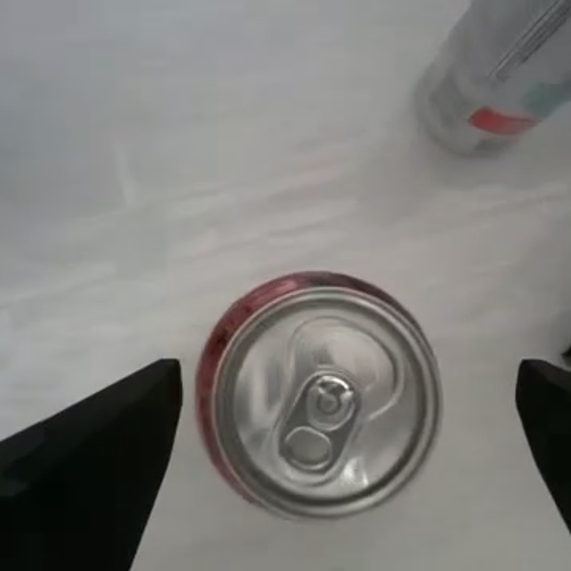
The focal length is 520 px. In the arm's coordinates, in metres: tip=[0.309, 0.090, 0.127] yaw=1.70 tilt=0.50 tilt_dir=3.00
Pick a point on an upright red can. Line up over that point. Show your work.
Upright red can: at (322, 395)
Going straight down, the gripper lands at: (338, 378)
Offset right in the image ≈ -0.004 m
Offset up in the image ≈ -0.005 m
Image right, in the arm's axes = (cos(yaw), sin(yaw)) = (cos(1.70), sin(1.70)) = (-0.129, 0.992)
Image up, in the arm's axes = (-sin(yaw), cos(yaw)) = (-0.992, -0.129)
Move = offset right × image right + offset up × image up = -0.004 × (-0.129, 0.992) + (-0.005) × (-0.992, -0.129) = (0.005, -0.003) m
Goal = tip + move = (0.309, 0.090) + (0.005, -0.003) = (0.314, 0.087) m
Length of the move = √(0.005² + (-0.003)²) = 0.006 m
Already lined up (within 0.02 m)? 0.006 < 0.02, so yes
